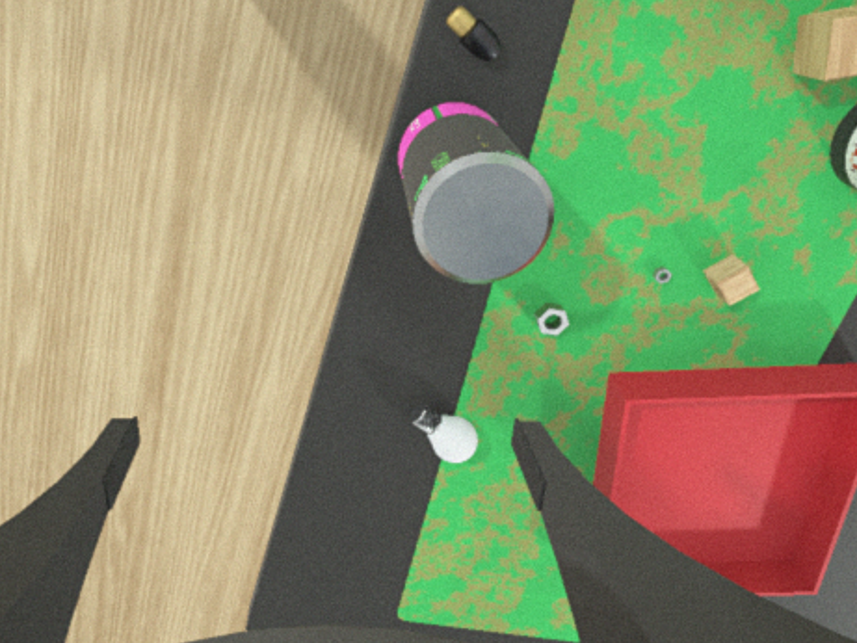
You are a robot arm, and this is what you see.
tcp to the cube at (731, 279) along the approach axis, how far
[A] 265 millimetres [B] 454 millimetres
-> A
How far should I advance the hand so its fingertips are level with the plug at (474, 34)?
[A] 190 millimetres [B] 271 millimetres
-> B
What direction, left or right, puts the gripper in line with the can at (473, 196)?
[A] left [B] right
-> B
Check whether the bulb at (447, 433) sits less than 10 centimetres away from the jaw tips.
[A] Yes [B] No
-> B
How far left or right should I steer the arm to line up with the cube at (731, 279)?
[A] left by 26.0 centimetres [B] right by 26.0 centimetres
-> B
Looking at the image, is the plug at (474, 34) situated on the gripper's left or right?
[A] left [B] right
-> B
